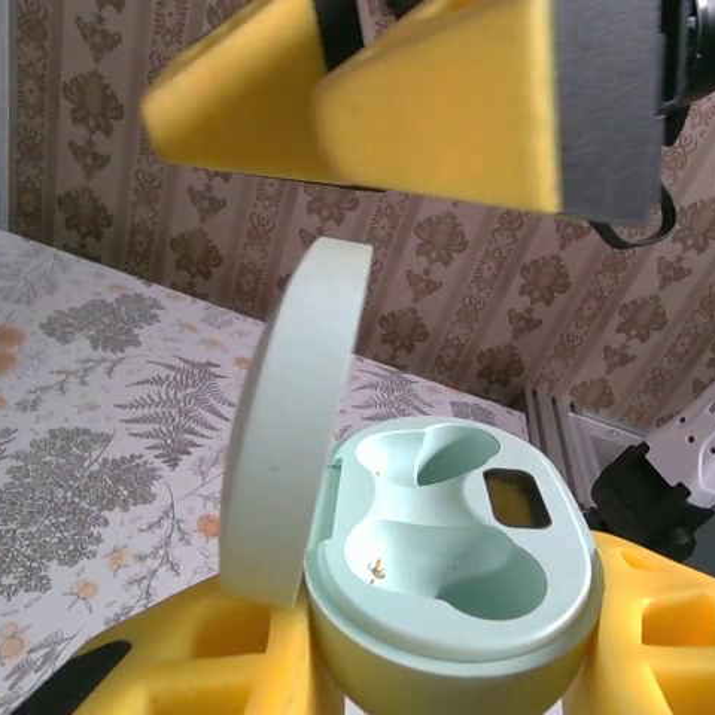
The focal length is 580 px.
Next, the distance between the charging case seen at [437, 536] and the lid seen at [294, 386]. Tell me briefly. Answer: 3.2 cm or so.
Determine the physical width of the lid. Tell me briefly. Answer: I'd estimate 1.1 cm.
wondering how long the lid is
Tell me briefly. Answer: About 4.5 cm.
